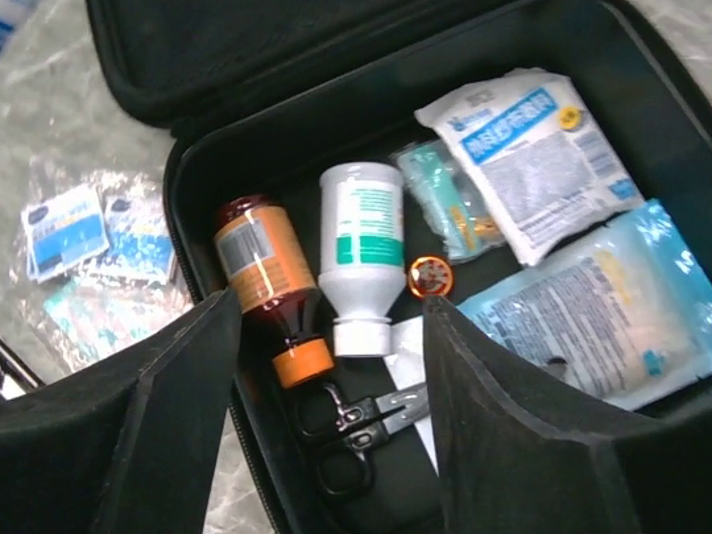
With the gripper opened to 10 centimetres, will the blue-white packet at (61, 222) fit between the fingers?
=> yes
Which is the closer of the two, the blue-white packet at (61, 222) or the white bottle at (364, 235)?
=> white bottle
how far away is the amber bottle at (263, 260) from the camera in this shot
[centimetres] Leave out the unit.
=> 29
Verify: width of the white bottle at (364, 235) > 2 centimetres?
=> yes
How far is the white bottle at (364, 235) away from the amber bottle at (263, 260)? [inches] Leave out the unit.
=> 2
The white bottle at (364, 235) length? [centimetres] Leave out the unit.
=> 10
